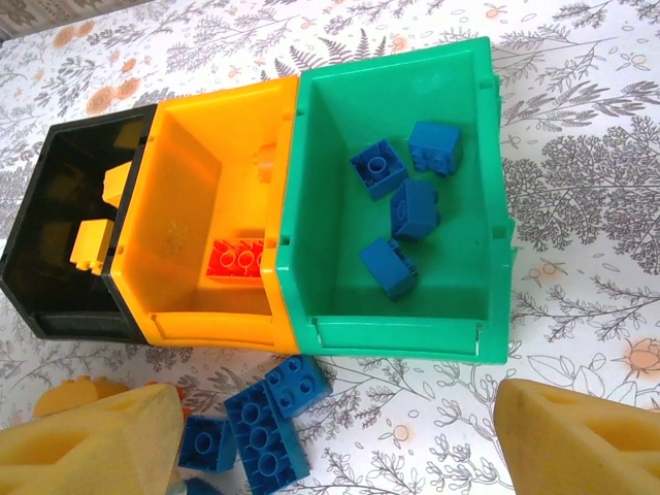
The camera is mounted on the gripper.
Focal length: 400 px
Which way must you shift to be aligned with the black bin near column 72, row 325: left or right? left
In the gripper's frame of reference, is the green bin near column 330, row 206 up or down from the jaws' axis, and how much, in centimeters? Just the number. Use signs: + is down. 2
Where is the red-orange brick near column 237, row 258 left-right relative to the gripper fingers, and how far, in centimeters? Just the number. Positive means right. -7
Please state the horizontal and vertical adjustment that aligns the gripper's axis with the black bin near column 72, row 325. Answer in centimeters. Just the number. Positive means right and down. -20, 12
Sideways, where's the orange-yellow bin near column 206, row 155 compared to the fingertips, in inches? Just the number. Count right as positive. -4
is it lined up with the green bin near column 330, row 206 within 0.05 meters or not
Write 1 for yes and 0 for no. 1
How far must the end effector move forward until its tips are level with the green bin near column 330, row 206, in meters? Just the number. 0.20
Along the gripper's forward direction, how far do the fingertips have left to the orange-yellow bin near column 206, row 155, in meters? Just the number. 0.28
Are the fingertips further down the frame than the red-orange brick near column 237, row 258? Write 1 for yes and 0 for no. 1
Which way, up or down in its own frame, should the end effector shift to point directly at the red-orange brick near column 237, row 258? down
